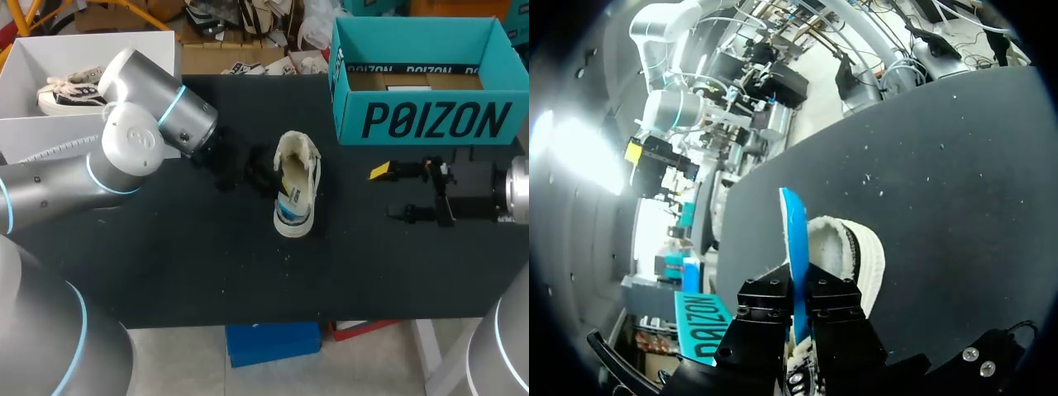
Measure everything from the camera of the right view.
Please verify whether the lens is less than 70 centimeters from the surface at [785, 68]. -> No
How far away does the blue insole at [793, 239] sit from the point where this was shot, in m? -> 0.098 meters
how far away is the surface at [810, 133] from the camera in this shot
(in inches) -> 62.8 inches
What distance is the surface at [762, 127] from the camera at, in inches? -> 67.9 inches
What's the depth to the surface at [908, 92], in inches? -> 5.7 inches
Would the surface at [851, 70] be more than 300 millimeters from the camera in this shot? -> Yes
